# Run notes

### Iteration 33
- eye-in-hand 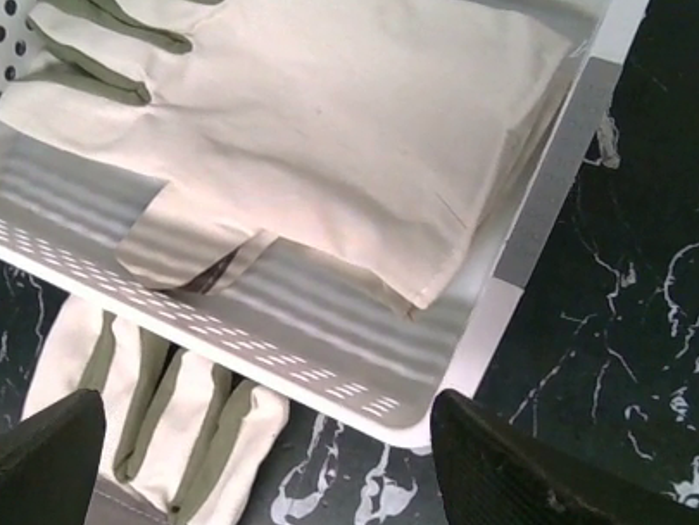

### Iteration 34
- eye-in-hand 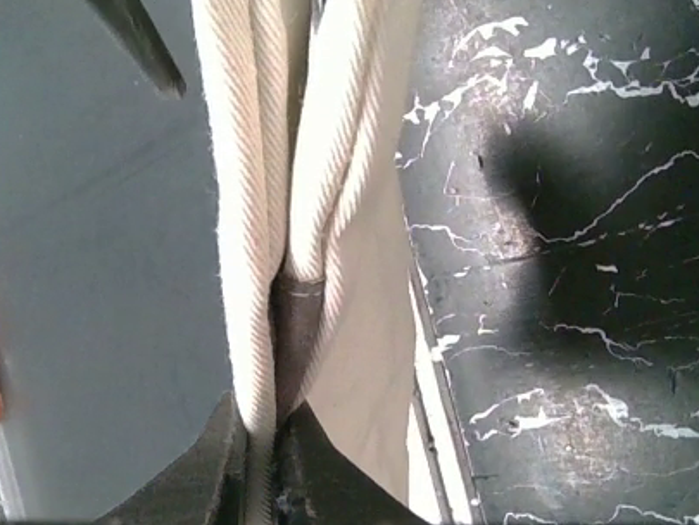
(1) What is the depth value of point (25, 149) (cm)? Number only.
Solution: 56.1
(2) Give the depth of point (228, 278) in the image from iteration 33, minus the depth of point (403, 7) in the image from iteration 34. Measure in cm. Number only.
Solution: 22.6
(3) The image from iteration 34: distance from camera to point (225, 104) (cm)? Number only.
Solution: 9.2
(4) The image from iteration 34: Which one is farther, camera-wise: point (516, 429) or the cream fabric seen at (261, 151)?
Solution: point (516, 429)
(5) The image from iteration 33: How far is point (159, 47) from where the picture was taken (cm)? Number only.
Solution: 33.1
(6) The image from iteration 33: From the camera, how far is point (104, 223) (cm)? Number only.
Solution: 34.8
